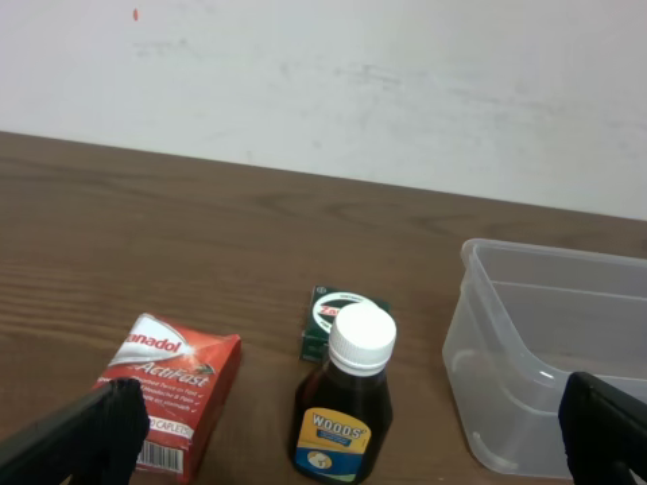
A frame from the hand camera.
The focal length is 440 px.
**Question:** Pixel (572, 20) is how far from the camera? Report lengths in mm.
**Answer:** Pixel (572, 20) sits about 488 millimetres away.

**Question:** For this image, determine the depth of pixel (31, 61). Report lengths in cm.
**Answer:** 52.1 centimetres.

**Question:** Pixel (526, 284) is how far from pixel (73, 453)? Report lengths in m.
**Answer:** That's roughly 0.307 metres.

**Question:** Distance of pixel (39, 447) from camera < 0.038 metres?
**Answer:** nope

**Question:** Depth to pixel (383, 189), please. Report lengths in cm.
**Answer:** About 60.0 centimetres.

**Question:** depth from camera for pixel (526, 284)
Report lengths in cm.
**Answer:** Approximately 31.4 centimetres.

